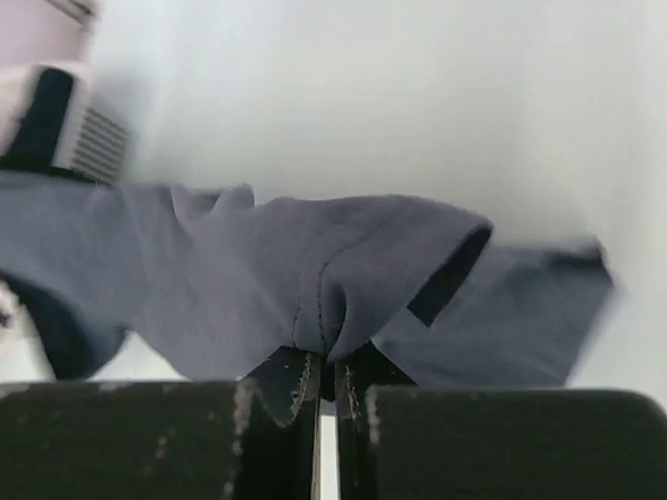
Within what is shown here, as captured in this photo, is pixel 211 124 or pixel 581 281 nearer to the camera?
pixel 581 281

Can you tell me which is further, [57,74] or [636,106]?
[57,74]

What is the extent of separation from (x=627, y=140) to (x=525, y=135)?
0.075 meters

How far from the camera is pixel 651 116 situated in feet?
1.265

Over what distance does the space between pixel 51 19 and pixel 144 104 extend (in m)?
0.345

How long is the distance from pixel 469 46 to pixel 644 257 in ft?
0.737

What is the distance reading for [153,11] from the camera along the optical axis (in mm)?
642

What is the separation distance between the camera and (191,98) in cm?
59.8

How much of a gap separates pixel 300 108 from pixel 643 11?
30.6 cm

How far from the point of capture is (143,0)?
25.70 inches

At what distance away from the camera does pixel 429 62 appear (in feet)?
1.538

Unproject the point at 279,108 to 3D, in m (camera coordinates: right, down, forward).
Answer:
(-0.057, -0.147, 0.541)

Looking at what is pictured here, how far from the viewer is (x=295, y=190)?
20.61 inches

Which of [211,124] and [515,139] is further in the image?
[211,124]

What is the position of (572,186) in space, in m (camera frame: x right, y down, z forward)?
(0.186, -0.050, 0.407)

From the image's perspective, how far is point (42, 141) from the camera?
54.3 centimetres

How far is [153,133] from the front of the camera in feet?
2.037
